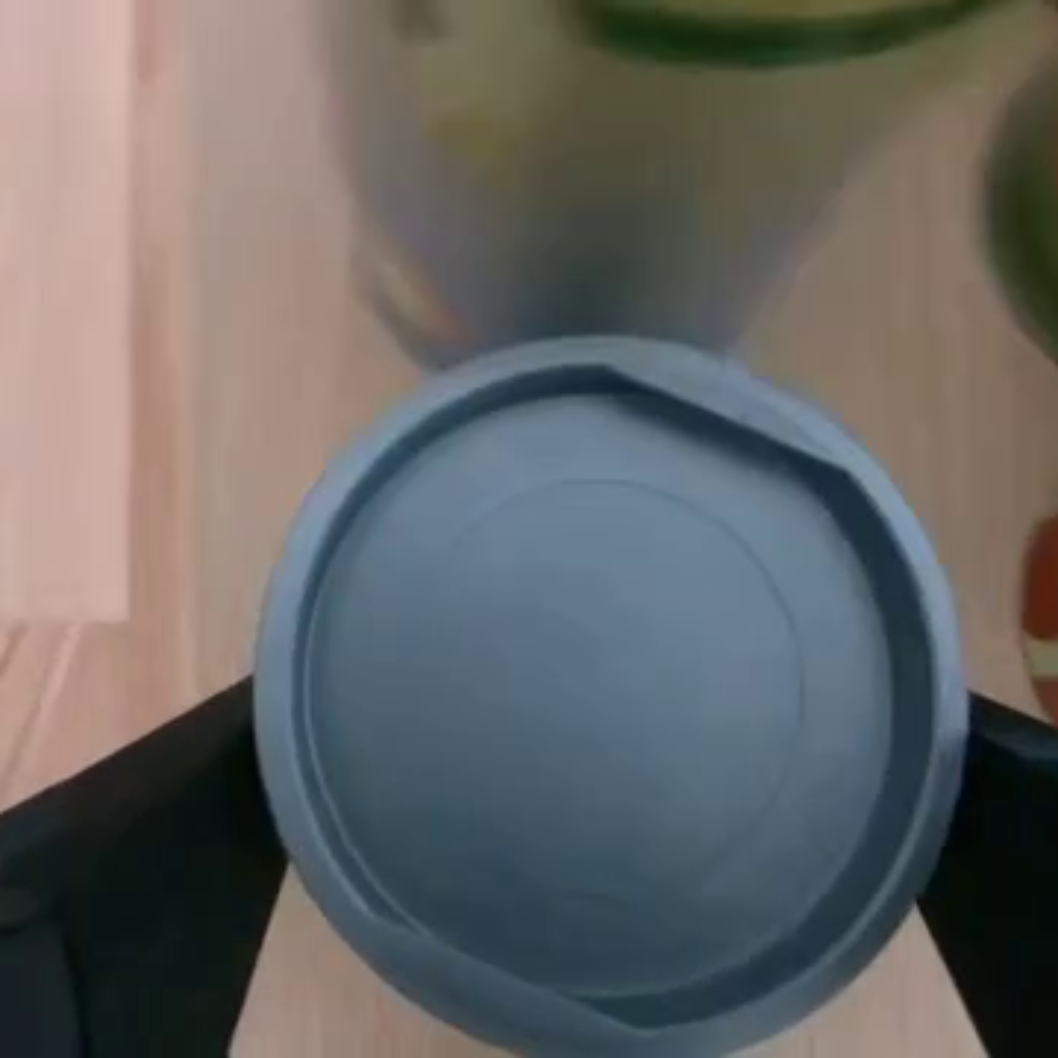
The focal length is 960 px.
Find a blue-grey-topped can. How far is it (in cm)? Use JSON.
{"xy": [601, 747], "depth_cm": 8.6}
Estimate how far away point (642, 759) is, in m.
0.086
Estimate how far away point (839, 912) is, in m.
0.083
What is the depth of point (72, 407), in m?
0.290
